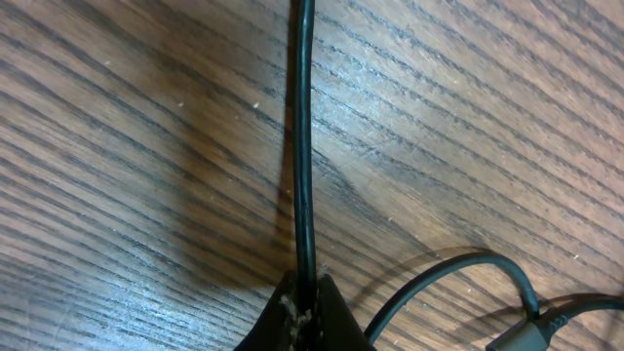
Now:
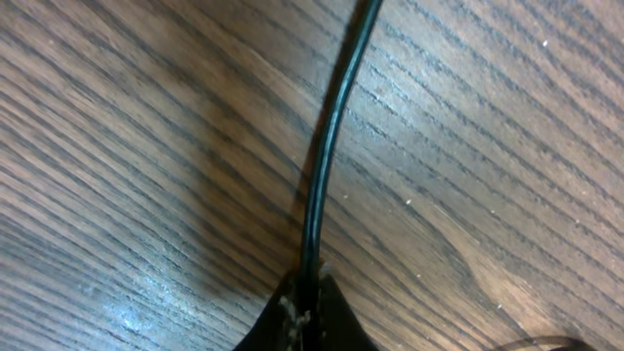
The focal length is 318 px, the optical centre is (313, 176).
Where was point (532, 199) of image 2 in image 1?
[400, 93]
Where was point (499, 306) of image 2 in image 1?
[390, 219]
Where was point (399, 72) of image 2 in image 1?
out of view
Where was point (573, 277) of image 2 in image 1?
[465, 179]
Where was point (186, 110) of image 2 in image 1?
out of view
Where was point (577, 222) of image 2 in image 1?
[456, 117]
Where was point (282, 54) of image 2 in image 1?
out of view
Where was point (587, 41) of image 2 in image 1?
out of view
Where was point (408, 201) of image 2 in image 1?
[255, 105]
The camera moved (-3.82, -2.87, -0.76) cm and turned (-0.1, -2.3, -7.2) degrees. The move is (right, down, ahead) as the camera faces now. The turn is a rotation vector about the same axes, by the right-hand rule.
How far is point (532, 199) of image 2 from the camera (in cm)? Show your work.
Same point in image 1: (400, 93)
Lens distortion: small
Without the rotation = (400, 93) rotated by (0.1, 2.3, 7.2) degrees = (424, 104)
Disparity in x = 424 - 532 = -108 px
Pixels from centre = 424 - 313 = 111 px
Depth = (focal length × move right - pixels from centre × move ahead) / disparity = (318 × (-3.82) - 111 × (-0.76)) / (-108) = (-1214.76 - (-84.36)) / (-108) = -1130.4 / (-108) = 10.5 cm
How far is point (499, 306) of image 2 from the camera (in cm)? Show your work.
Same point in image 1: (390, 219)
Lens distortion: small
Without the rotation = (390, 219) rotated by (0.1, 2.3, 7.2) degrees = (398, 229)
Disparity in x = 398 - 499 = -101 px
Pixels from centre = 398 - 313 = 85 px
Depth = (focal length × move right - pixels from centre × move ahead) / disparity = (318 × (-3.82) - 85 × (-0.76)) / (-101) = (-1214.76 - (-64.6)) / (-101) = -1150.16 / (-101) = 11.4 cm
